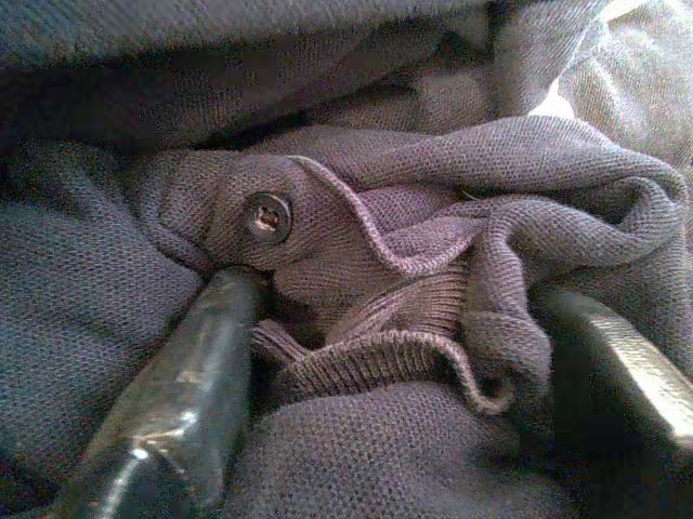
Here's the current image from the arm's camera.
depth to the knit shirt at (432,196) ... 8.7 centimetres.
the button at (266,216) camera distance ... 8.5 centimetres.
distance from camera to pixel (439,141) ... 8.7 centimetres.
